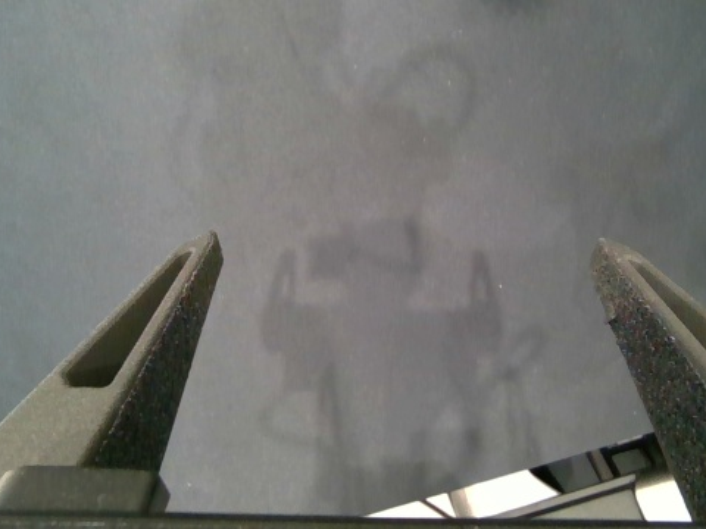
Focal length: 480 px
Q1. How far back from the lens is the spot at pixel x=403, y=334 in mm?
A1. 274 mm

Q2. Range to the spot at pixel x=71, y=390 in mm?
A2. 76 mm

Q3. When you look at this photo, can you tell me which of the two, the spot at pixel x=183, y=234 or the spot at pixel x=94, y=344, is positioned farther away from the camera that took it?
A3. The spot at pixel x=183, y=234

Q4. Roughly how far is the spot at pixel x=183, y=234 from the spot at pixel x=378, y=124 in the actual scene in mm?
A4. 125 mm

Q5. Depth to the spot at pixel x=378, y=124, please. I need it in mm.
A5. 261 mm

Q6. I need to know: is the spot at pixel x=291, y=463 over 100 mm from the camera? Yes or no?
A6. Yes

Q7. Tell me the distance from the camera to the spot at pixel x=289, y=485. I need it in mm.
A7. 285 mm

Q8. How far do you reckon the spot at pixel x=403, y=334 is from the spot at pixel x=94, y=344 in mm?
A8. 205 mm

